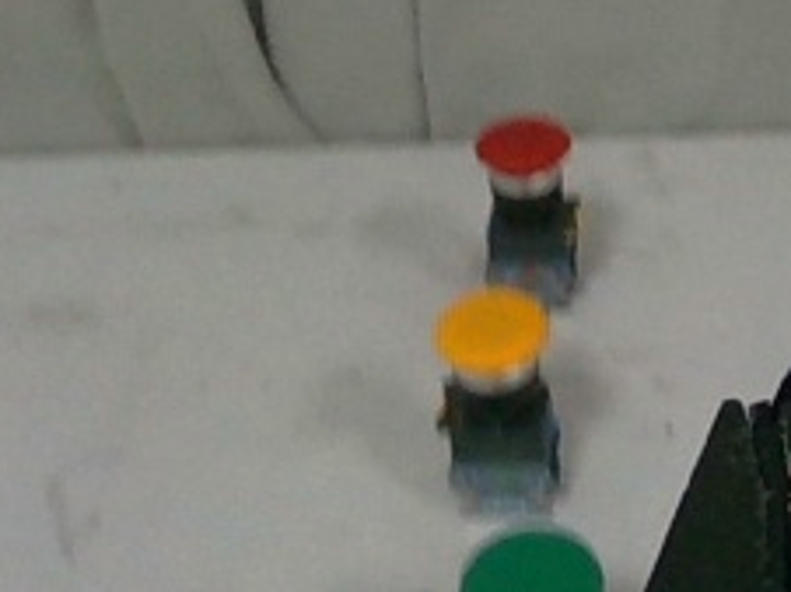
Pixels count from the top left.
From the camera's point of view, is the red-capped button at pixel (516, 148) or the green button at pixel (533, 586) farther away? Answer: the red-capped button
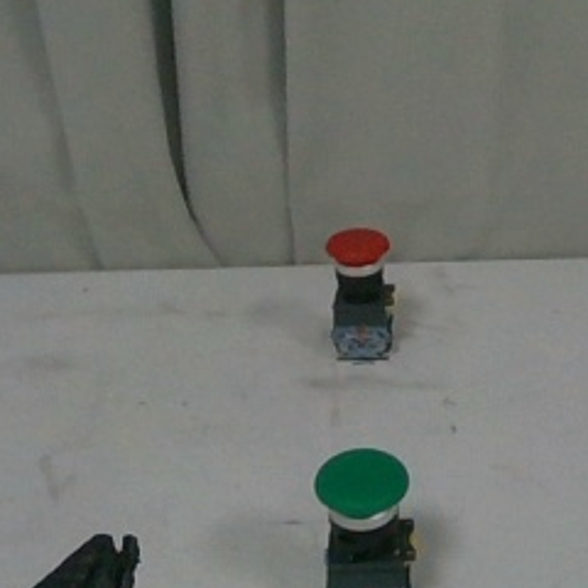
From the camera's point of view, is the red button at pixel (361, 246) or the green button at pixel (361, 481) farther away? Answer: the red button
